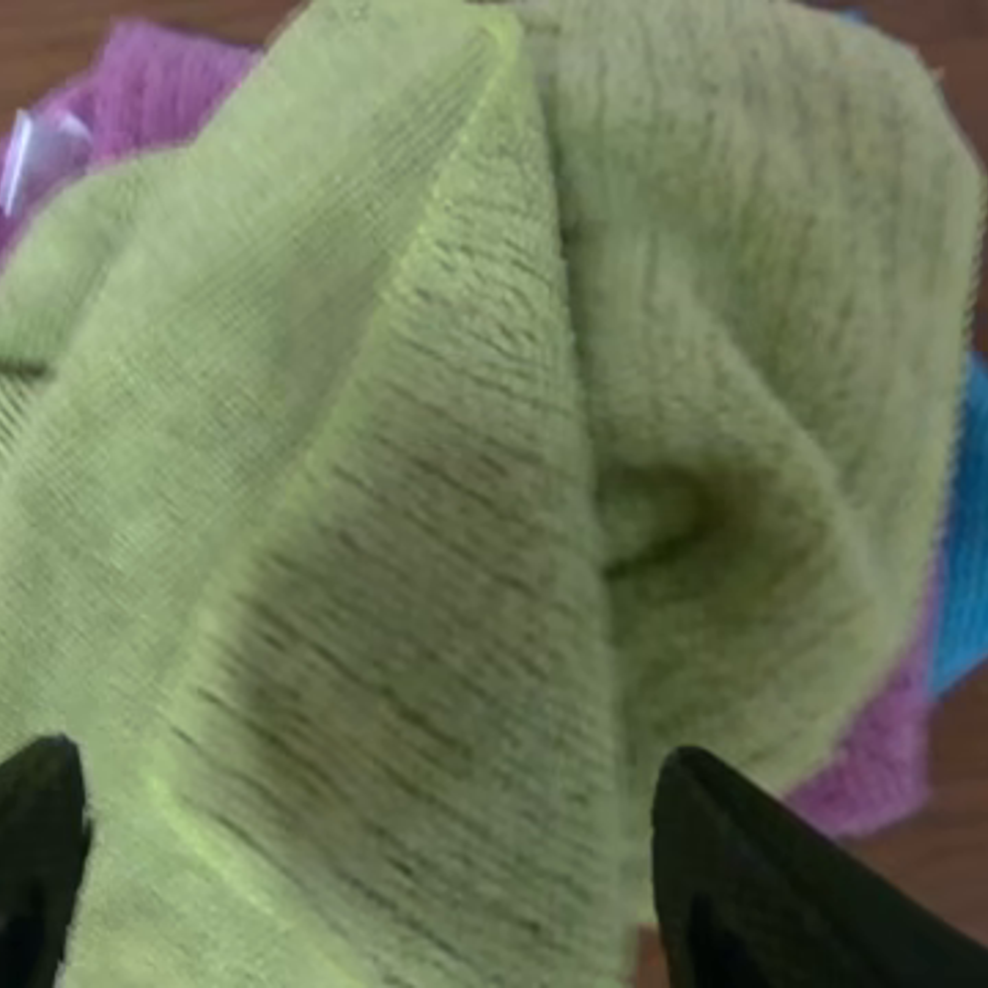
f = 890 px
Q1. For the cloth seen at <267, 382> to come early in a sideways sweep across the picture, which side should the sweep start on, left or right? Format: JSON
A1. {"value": "left"}

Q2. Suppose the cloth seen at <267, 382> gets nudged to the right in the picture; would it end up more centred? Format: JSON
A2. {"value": "yes"}

